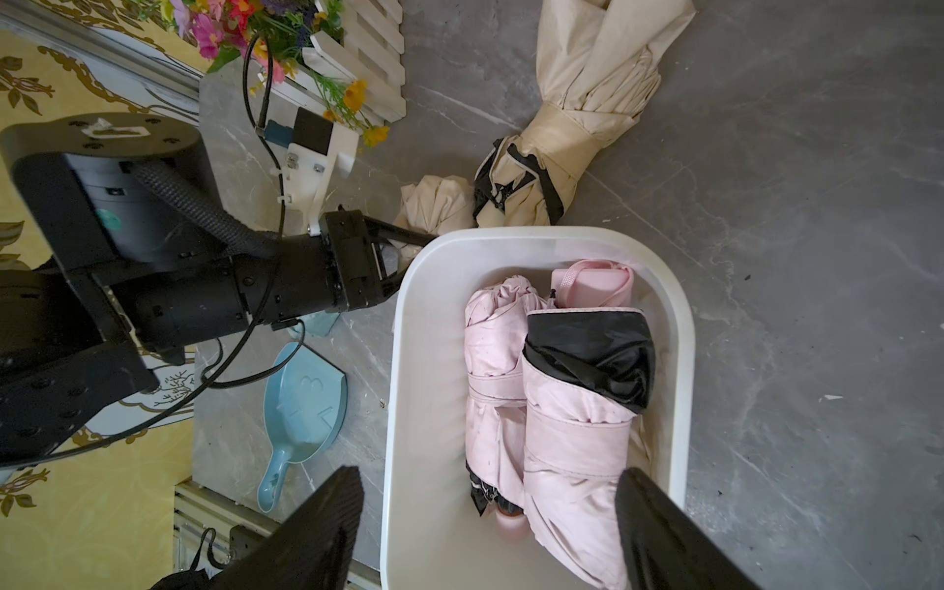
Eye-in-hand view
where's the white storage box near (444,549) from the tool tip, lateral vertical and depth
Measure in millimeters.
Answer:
29 mm left, 180 mm down, 79 mm forward
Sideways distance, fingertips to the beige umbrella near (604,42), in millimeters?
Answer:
77 mm right
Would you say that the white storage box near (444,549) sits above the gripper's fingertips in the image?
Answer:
No
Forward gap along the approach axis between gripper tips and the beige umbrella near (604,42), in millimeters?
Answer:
197 mm
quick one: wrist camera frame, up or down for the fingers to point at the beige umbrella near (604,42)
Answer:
Up
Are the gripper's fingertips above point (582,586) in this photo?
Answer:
Yes
